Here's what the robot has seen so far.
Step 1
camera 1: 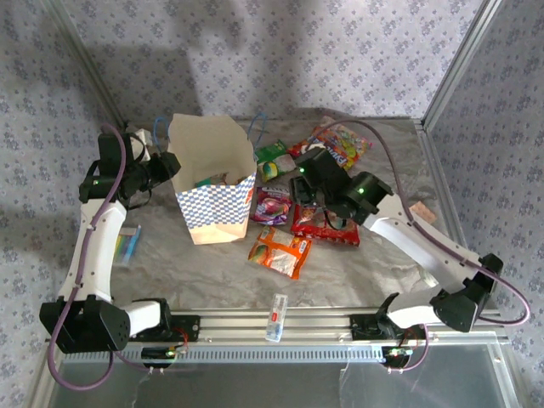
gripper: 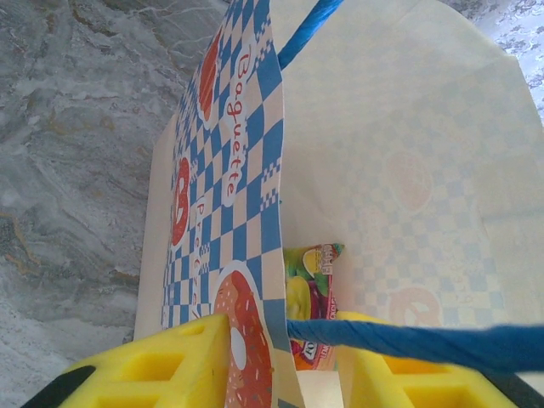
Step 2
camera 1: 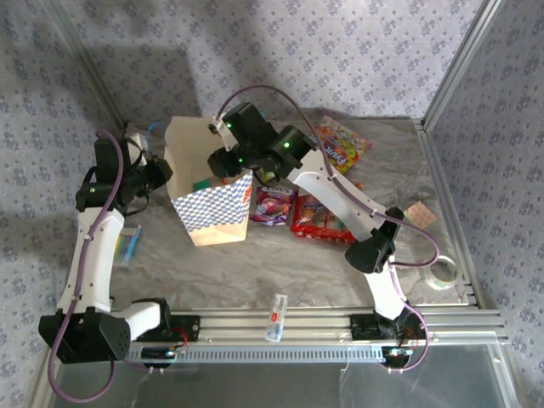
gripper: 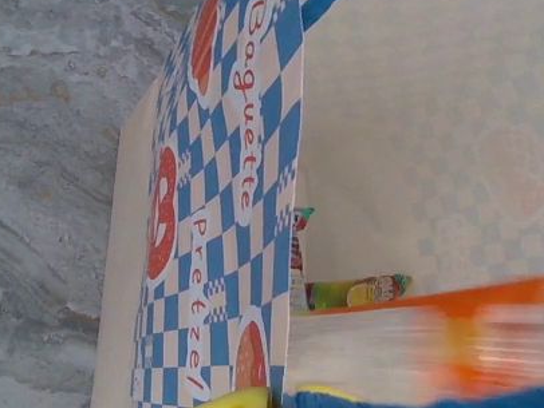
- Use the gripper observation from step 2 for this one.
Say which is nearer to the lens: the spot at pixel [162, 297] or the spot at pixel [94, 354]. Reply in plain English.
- Weighing the spot at pixel [162, 297] against the spot at pixel [94, 354] for camera distance, the nearer is the spot at pixel [162, 297].
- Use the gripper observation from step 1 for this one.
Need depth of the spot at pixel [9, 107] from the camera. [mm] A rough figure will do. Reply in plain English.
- In camera coordinates, the spot at pixel [9, 107] has a depth of 296 millimetres.
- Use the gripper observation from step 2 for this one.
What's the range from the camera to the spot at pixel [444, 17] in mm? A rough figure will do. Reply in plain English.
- The photo places the spot at pixel [444, 17] at a depth of 240 millimetres.
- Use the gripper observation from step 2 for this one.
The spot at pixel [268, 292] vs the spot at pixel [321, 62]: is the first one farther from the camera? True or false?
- false
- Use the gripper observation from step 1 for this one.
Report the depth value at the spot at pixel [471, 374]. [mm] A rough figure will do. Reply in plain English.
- In camera coordinates, the spot at pixel [471, 374] has a depth of 58 millimetres.
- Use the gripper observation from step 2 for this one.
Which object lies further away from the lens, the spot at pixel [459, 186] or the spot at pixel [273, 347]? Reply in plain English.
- Checking the spot at pixel [459, 186] against the spot at pixel [273, 347], the farther from the camera turns out to be the spot at pixel [459, 186].
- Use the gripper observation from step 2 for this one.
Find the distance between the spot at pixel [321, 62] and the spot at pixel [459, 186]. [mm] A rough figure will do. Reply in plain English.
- The spot at pixel [321, 62] and the spot at pixel [459, 186] sit about 111 millimetres from each other.
